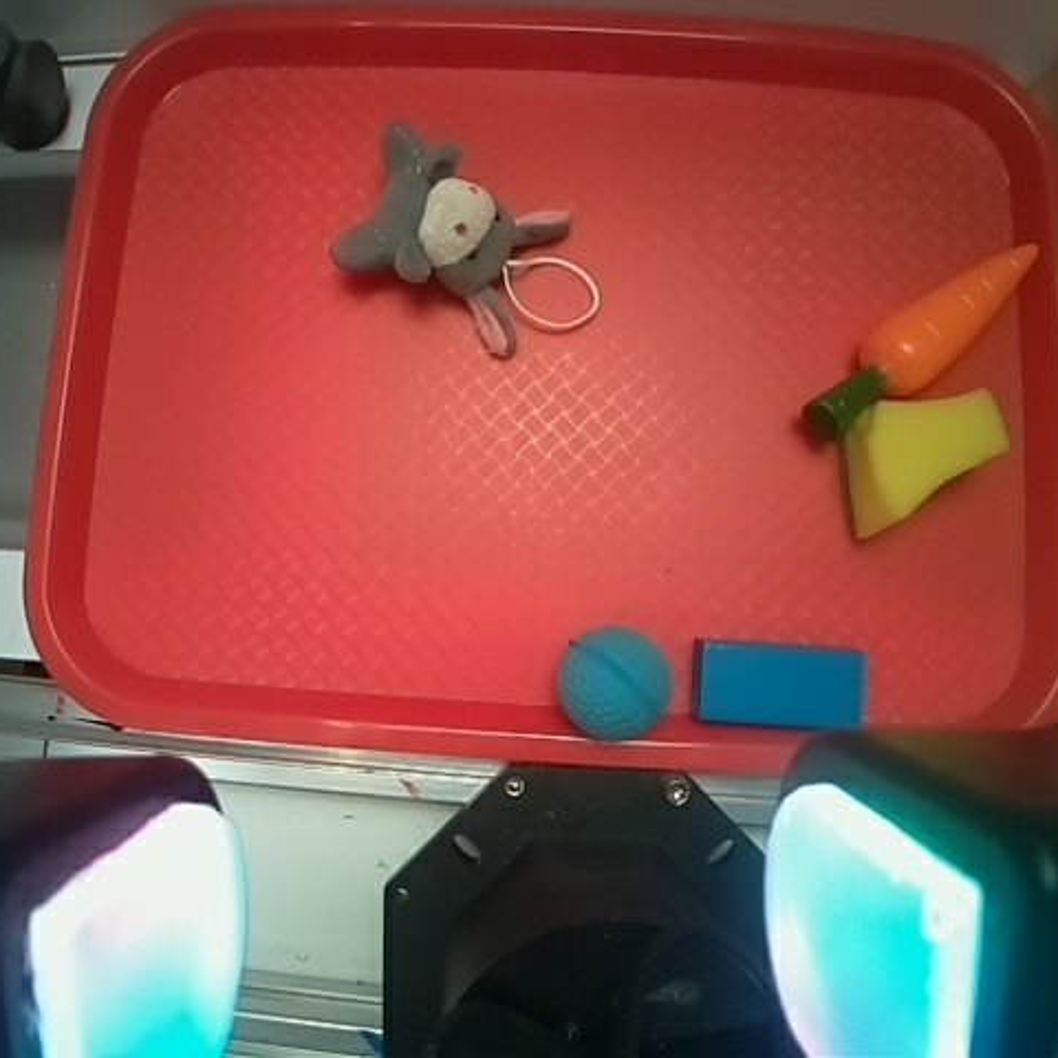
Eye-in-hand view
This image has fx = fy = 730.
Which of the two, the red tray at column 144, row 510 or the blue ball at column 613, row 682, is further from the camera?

the red tray

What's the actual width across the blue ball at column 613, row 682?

3.8 cm

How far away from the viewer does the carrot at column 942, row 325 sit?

26.2 cm

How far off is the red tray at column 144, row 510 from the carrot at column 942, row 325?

31.5 cm

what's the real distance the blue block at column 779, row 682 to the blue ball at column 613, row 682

6.4 cm

